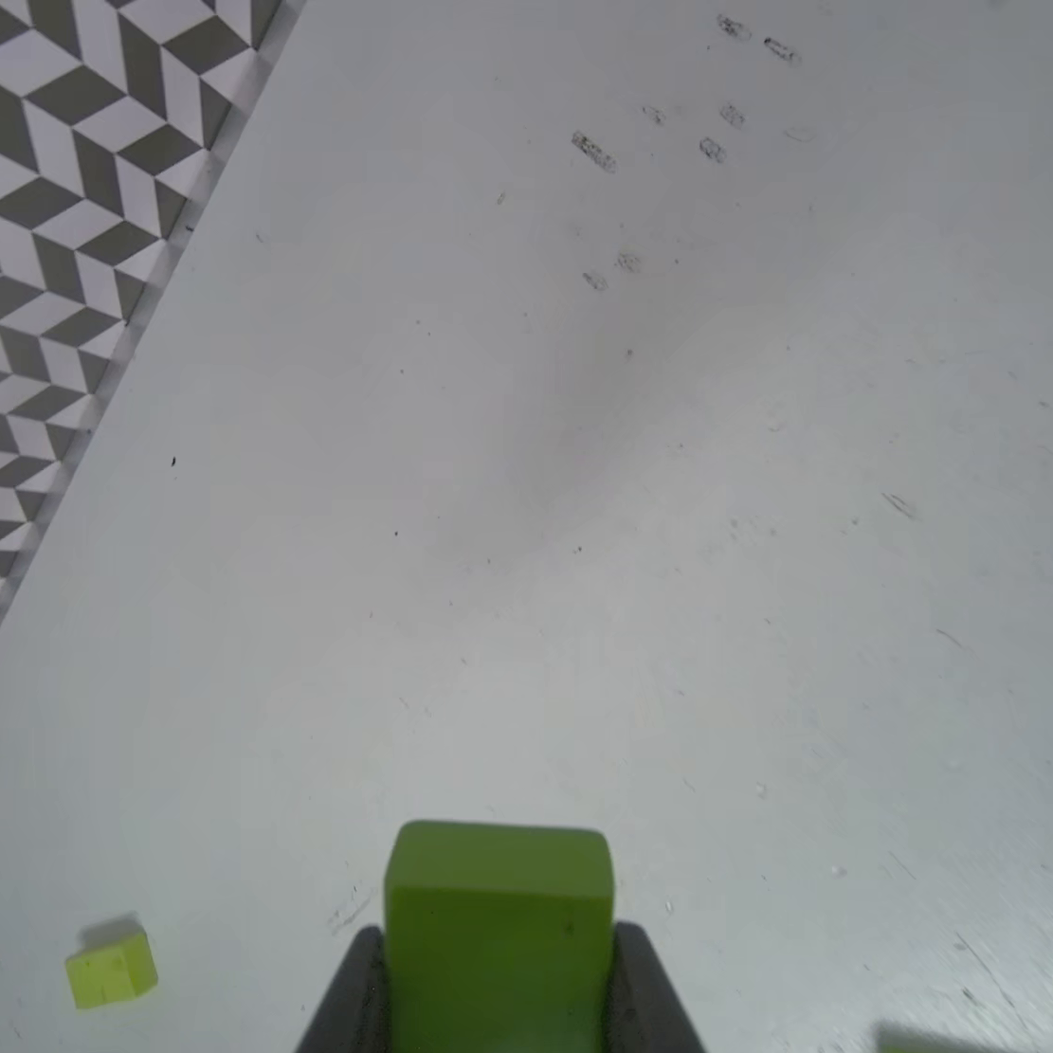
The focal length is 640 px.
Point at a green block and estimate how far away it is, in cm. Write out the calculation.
Position in the image: (495, 894)
Opposite edges: (390, 979), (607, 979)
Size in pixels = 607 − 390 = 217 px
True size ≈ 2.7 cm
Depth = focal length × true size ÷ size in pixels = 640 × 2.7 ÷ 217 = 8.0 cm
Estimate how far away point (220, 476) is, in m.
0.318
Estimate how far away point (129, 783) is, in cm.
36.1
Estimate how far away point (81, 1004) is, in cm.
36.6
